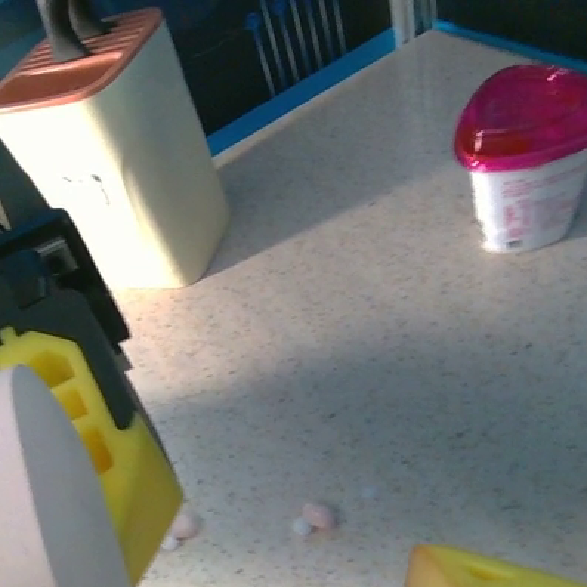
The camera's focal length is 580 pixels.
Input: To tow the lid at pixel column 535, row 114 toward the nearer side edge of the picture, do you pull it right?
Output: Yes
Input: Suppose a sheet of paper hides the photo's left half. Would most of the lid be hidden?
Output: No
